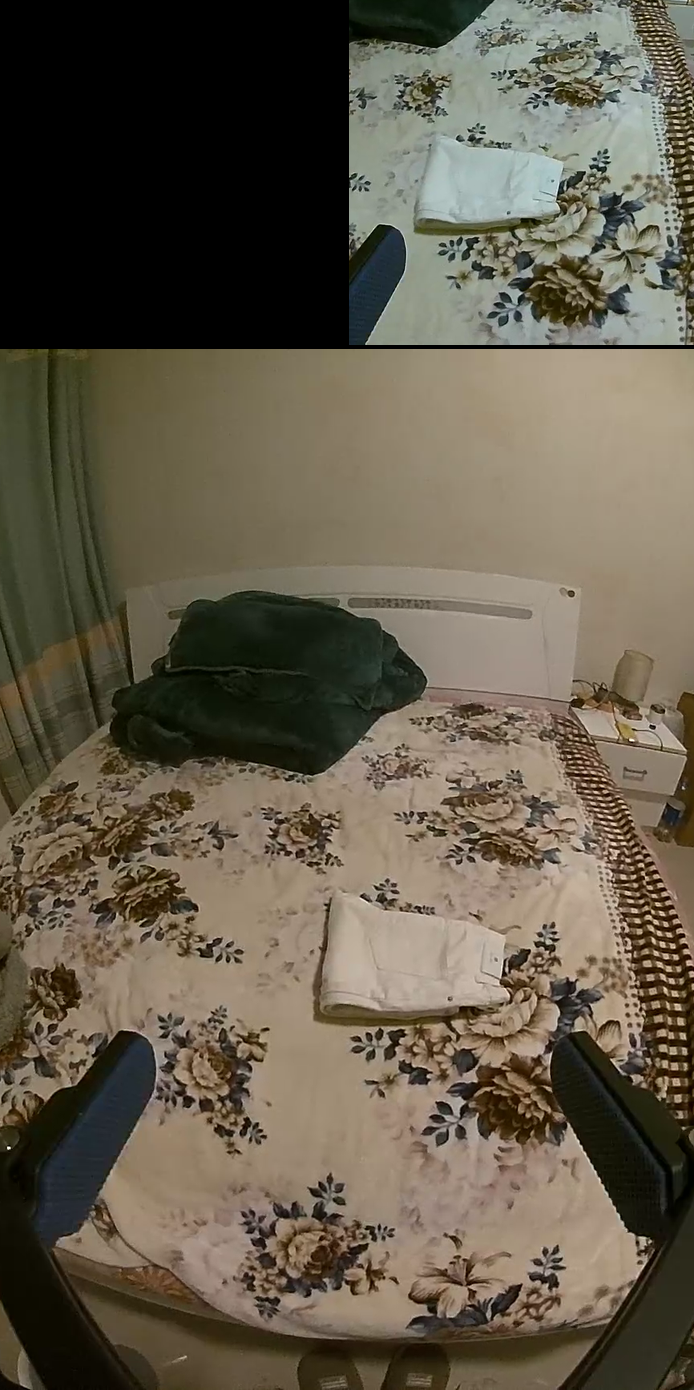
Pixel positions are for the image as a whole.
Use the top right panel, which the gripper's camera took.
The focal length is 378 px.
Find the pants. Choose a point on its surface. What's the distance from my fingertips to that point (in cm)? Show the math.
Where the fingertips would meet: at (563, 223), depth ≈ 12.9 cm
Pants: at (489, 192), depth ≈ 72.9 cm
Ahead = object depth − fingertip depth = 72.9 − 12.9 = 60.0 cm
Right of the fingertips ≈ -14.1 cm
Down from the fingertips ≈ 10.8 cm
Distance = √(ahead² + right² + down²) = √(60.0² + (-14.1)² + 10.8²) = 62.6 cm
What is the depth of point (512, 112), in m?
0.96
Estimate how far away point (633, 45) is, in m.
1.20
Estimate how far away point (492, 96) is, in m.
1.01
